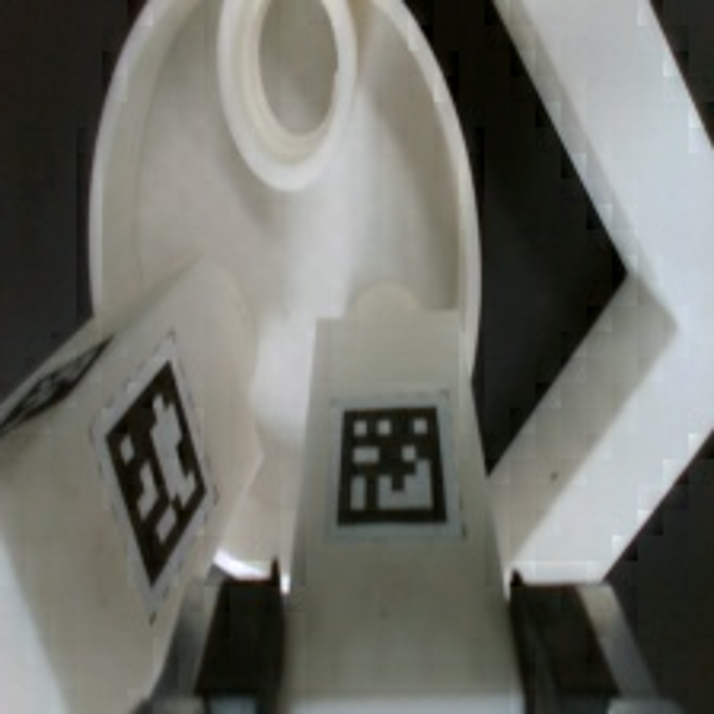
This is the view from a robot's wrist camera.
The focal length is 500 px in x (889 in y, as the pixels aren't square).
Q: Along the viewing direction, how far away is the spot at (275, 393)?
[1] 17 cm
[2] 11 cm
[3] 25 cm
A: [1] 17 cm
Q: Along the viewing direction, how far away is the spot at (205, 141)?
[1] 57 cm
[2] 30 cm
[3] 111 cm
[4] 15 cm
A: [4] 15 cm
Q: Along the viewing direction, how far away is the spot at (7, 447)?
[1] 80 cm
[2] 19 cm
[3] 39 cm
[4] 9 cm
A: [4] 9 cm
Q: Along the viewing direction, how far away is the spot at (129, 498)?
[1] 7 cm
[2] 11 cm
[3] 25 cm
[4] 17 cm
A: [2] 11 cm
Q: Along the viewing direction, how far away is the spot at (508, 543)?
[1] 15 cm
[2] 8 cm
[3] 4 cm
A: [1] 15 cm
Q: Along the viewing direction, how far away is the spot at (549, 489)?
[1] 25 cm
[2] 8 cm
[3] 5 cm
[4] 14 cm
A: [4] 14 cm
